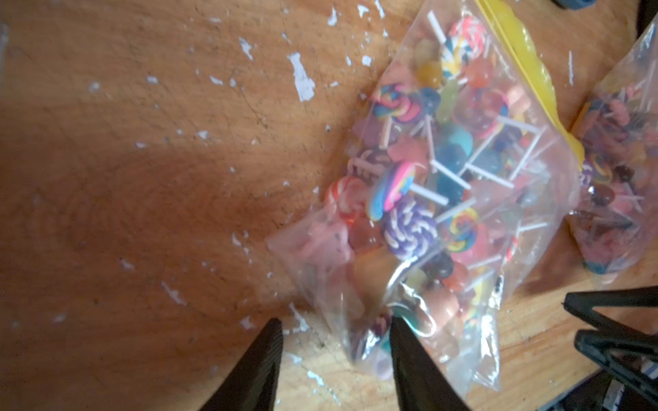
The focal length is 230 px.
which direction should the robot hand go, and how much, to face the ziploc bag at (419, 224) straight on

right by 1.5 inches; up by 1.3 inches

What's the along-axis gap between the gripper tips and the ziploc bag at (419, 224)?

0.9 inches

